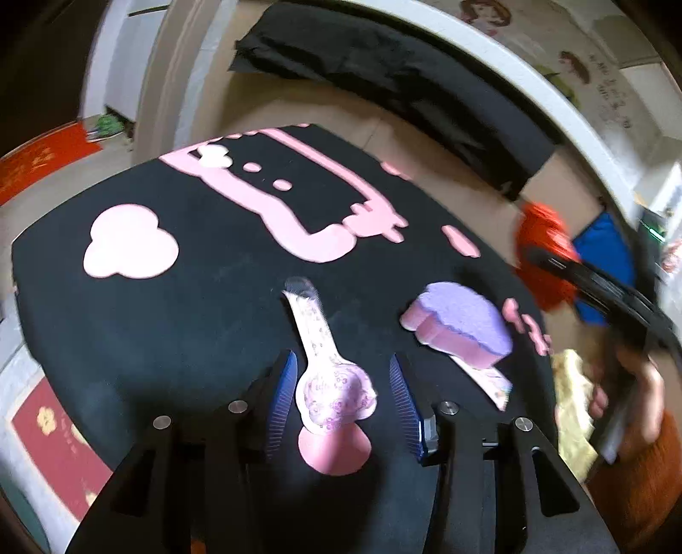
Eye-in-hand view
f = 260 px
Operator: Which is the more faraway one, the spot at pixel [383, 168] or the spot at pixel [428, 120]?
Options: the spot at pixel [428, 120] | the spot at pixel [383, 168]
Robot: the spot at pixel [383, 168]
Operator: Does the camera see the spot at pixel [333, 370] from a shorter distance than the spot at pixel [515, 147]?
Options: No | Yes
Robot: Yes
Operator: Who's farther from the camera here, the spot at pixel [296, 257] or the spot at pixel [201, 315]?
Options: the spot at pixel [201, 315] | the spot at pixel [296, 257]
Robot: the spot at pixel [296, 257]
Operator: What's the depth to the spot at pixel [143, 238]?
Options: 85 mm | 150 mm | 262 mm | 49 mm
Robot: 150 mm
Operator: Report the point-to-point distance between the spot at pixel [296, 257] and the spot at pixel [143, 238].
Options: 57 mm | 124 mm
Robot: 124 mm
Operator: What's the length of the vector from the spot at pixel [333, 370] to the spot at pixel [383, 168]?
Options: 399 mm | 194 mm
Robot: 399 mm
